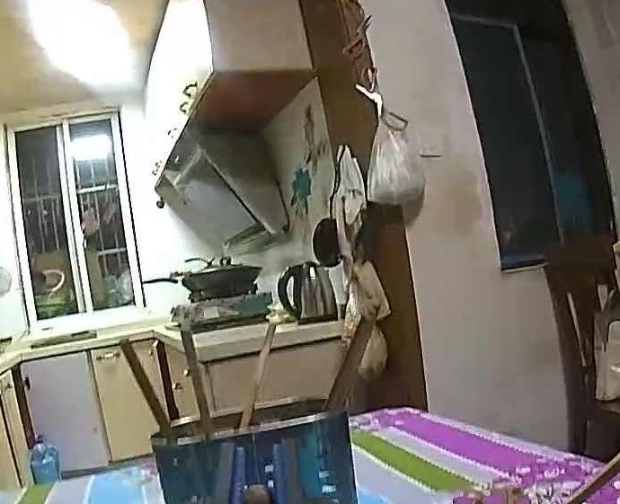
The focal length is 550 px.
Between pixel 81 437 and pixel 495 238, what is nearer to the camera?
pixel 495 238

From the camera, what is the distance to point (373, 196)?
59.71 inches

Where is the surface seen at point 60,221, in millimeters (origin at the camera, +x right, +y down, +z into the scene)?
(-1596, -232, 3319)

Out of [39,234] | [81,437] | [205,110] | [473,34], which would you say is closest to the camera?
[473,34]

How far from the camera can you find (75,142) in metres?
3.396

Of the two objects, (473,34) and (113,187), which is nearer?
(473,34)

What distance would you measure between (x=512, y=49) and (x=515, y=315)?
1037mm

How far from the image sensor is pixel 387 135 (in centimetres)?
153.9

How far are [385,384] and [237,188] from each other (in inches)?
42.55

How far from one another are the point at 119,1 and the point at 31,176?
59.73 inches

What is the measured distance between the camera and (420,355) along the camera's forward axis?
1545mm

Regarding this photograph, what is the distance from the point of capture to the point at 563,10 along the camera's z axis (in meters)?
2.166

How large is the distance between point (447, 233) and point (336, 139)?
18.12 inches

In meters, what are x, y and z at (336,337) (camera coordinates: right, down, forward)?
(0.086, 0.272, 1.761)

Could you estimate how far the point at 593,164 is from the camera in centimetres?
211.4

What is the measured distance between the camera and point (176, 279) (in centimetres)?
236.5

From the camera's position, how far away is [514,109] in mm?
1911

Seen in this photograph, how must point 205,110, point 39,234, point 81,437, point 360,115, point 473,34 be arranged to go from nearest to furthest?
point 360,115
point 473,34
point 205,110
point 81,437
point 39,234

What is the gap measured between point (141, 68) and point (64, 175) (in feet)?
2.911

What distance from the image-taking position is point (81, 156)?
3410mm

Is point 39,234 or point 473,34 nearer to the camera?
point 473,34

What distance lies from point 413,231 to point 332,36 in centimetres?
67.4

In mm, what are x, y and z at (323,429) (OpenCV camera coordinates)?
(10, 127, 383)
